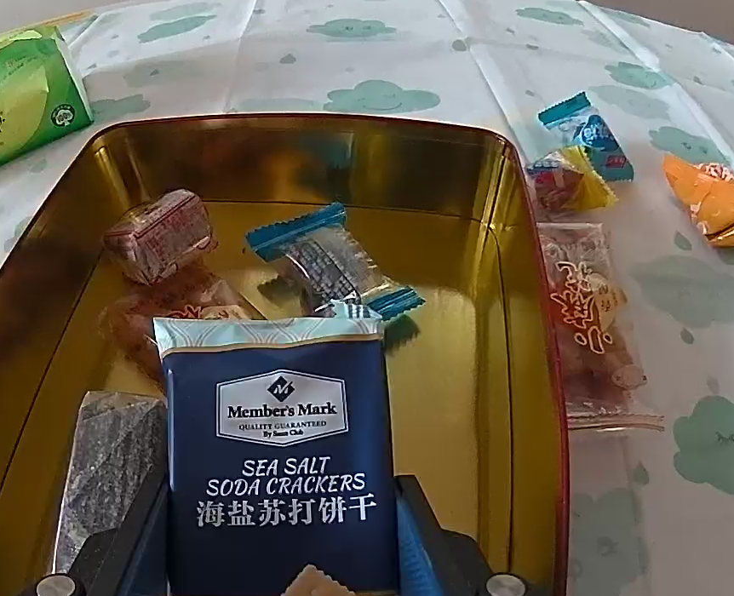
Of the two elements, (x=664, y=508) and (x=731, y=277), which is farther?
(x=731, y=277)

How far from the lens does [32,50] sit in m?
0.258

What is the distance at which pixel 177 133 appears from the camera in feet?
0.677

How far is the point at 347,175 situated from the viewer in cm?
22.3

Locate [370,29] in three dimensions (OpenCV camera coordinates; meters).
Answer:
(0.010, -0.215, 0.382)

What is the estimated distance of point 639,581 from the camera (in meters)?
0.139

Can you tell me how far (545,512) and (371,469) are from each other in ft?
0.153

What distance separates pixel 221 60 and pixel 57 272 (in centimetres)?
23.4

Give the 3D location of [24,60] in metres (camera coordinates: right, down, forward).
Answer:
(-0.205, -0.158, 0.254)

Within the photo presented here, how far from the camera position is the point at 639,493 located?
0.520 ft

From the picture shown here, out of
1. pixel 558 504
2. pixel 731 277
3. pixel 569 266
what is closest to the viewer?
pixel 558 504

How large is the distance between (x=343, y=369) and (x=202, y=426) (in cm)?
3.4

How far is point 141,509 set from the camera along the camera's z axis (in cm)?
9.0

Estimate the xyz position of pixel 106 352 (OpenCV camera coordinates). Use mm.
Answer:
(-102, 20, 188)

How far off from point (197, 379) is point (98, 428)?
4.1 centimetres

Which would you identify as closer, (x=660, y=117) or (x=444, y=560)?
(x=444, y=560)

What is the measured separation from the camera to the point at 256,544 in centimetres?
9.7

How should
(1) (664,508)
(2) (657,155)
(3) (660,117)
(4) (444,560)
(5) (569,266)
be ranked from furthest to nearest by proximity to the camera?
1. (3) (660,117)
2. (2) (657,155)
3. (5) (569,266)
4. (1) (664,508)
5. (4) (444,560)

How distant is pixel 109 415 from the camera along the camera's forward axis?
0.129m

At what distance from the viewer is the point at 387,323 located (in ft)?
0.664

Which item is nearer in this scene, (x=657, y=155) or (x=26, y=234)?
(x=26, y=234)

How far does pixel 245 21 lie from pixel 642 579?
18.01 inches

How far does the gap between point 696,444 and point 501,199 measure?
124 millimetres
